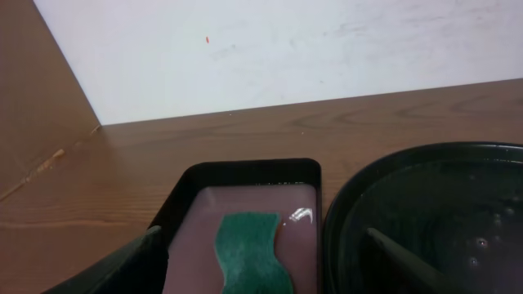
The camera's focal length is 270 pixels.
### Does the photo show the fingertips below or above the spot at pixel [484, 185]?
below

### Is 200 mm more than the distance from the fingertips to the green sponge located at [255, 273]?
yes

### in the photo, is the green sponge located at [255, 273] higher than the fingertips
no

